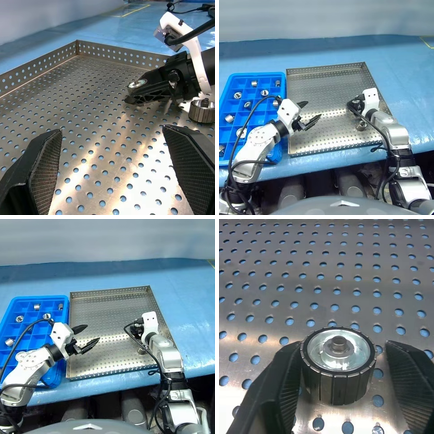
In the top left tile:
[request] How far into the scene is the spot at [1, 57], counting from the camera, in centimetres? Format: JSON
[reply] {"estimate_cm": 46.8}
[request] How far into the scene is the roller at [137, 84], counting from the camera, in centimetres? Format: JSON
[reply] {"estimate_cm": 28.9}
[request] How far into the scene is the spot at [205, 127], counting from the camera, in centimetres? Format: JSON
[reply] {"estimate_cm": 25.2}
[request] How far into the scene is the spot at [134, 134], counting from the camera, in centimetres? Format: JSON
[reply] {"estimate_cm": 23.9}
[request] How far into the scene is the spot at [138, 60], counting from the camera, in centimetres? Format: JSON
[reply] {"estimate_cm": 39.2}
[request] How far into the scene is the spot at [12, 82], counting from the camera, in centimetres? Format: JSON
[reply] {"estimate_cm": 32.2}
